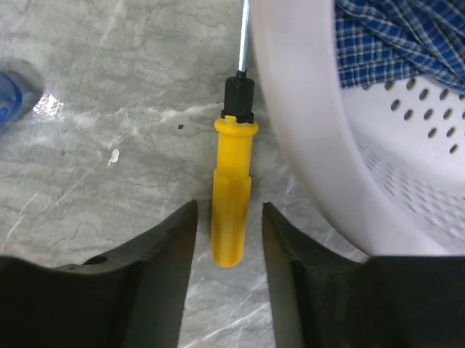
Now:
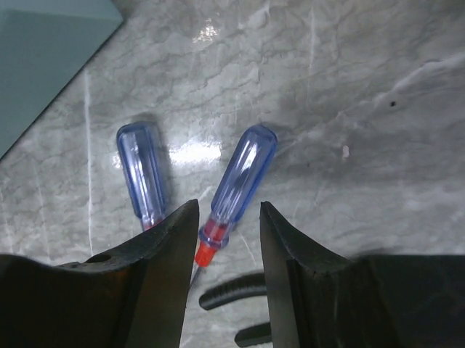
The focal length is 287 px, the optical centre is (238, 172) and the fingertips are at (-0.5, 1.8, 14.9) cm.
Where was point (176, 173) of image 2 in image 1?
out of view
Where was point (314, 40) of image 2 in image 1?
[120, 7]
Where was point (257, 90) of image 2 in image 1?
[17, 23]
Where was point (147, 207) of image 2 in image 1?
out of view
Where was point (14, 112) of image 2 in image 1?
out of view
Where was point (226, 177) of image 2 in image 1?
out of view
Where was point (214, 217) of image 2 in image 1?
out of view
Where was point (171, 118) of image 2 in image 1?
out of view
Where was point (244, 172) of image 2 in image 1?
out of view
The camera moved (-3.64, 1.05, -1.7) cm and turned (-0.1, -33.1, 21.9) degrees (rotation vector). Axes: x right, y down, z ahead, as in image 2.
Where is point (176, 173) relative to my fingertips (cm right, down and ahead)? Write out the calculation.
Match in image 1: out of view, so can't triangulate
Estimated depth ≈ 18.3 cm
Right of the camera = (x − centre x) × depth / focal length = (176 − 238) × 18.3 / 287 = -4.0 cm
Down from the camera = (y − centre y) × depth / focal length = (173 − 172) × 18.3 / 287 = 0.1 cm
Offset = (right, down, depth) − fingertips = (-4.0, 0.1, 18.3) − (-0.5, 1.8, 14.9) = (-3.5, -1.7, 3.4) cm
Between the fingers? no
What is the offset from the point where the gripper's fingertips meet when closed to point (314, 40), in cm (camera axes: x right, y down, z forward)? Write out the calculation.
Match in image 1: (120, 7)
Lens distortion: small
Corrected for the turn = (120, 7) rotated by (0.1, 33.1, -21.9) degrees = (241, 44)
Shift in x = 241 − 314 = -73 px
Pixels from centre = 241 − 238 = 3 px
Depth = (focal length × move right − pixels from centre × move ahead) / shift = (287 × (-3.64) − 3 × (-1.7)) / (-73) = (-1044.68 − (-5.1)) / (-73) = -1039.58 / (-73) = 14.2 cm
Right of the camera = (x − centre x) × depth / focal length = (314 − 238) × 14.2 / 287 = 3.8 cm
Down from the camera = (y − centre y) × depth / focal length = (40 − 172) × 14.2 / 287 = -6.5 cm
Offset = (right, down, depth) − fingertips = (3.8, -6.5, 14.2) − (-0.5, 1.8, 14.9) = (4.3, -8.3, -0.7) cm
Between the fingers? no
